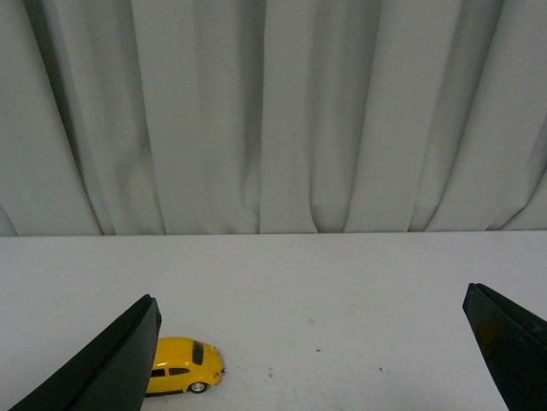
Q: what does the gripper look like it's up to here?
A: probably picking up or placing a toy car
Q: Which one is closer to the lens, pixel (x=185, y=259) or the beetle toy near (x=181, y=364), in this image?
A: The beetle toy near (x=181, y=364) is closest.
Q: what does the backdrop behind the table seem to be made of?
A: pleated fabric, like a curtain
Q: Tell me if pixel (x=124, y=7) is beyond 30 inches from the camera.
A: No
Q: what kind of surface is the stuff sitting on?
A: a plain whitish tabletop
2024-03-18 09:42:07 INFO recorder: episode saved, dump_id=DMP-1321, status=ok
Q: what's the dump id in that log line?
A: the dump id is DMP-1321.
